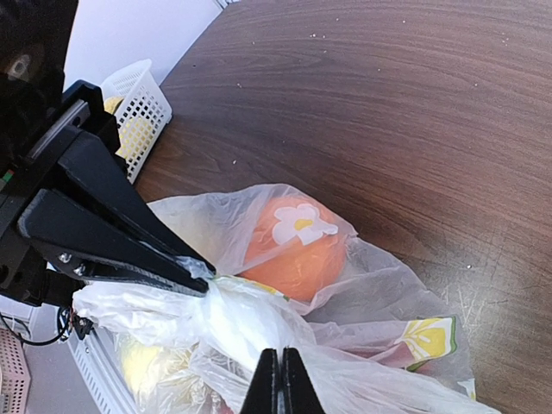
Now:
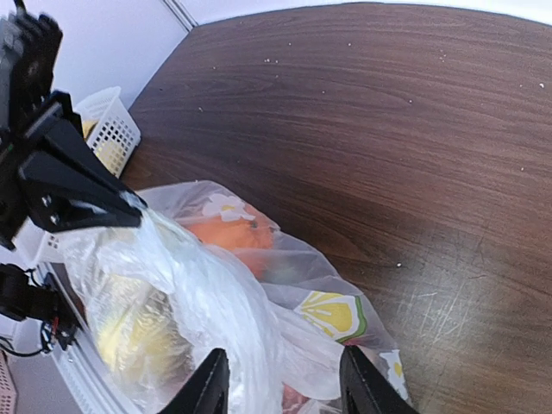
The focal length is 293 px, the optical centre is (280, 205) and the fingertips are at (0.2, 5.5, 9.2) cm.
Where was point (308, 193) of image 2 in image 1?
[366, 180]
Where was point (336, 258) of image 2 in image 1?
[399, 255]
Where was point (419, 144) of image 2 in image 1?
[488, 132]
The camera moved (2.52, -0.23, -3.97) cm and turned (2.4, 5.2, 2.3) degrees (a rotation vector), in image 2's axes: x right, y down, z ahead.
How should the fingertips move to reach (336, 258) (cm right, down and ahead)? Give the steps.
Same point in image 1: (399, 255)
Lens distortion: too large to triangulate
Estimated depth ≈ 26.9 cm
Right of the camera ≈ 5.3 cm
Down from the camera ≈ 5.0 cm
Offset = (right, down, depth) − fingertips = (5.3, 5.0, 26.9) − (0.2, 5.5, 9.2) = (5.1, -0.5, 17.7) cm
If I closed now, would that point be between the fingertips? no
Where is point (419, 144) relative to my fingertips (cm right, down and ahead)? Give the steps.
Same point in image 1: (488, 132)
Lens distortion: too large to triangulate
Estimated depth ≈ 28.0 cm
Right of the camera ≈ 14.7 cm
Down from the camera ≈ -6.4 cm
Offset = (right, down, depth) − fingertips = (14.7, -6.4, 28.0) − (0.2, 5.5, 9.2) = (14.5, -11.9, 18.8) cm
If I closed now, would that point be between the fingertips? no
